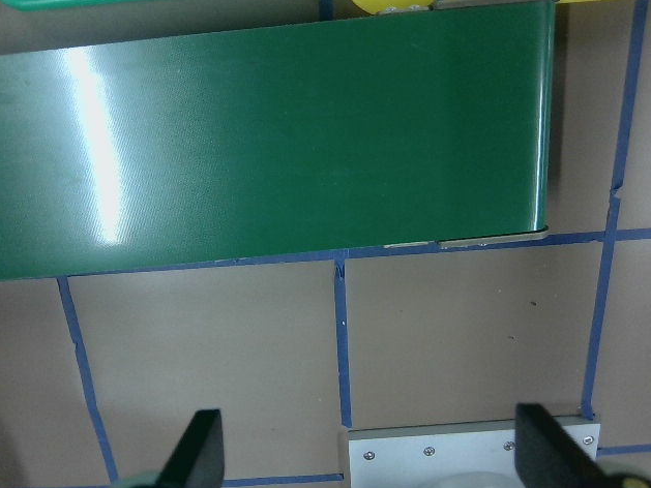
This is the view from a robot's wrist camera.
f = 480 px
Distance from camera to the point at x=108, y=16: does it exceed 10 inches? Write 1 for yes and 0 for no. 1
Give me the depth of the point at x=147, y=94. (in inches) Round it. 12 inches
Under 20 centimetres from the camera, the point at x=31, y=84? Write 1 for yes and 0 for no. 0
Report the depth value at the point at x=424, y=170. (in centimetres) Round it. 33 centimetres
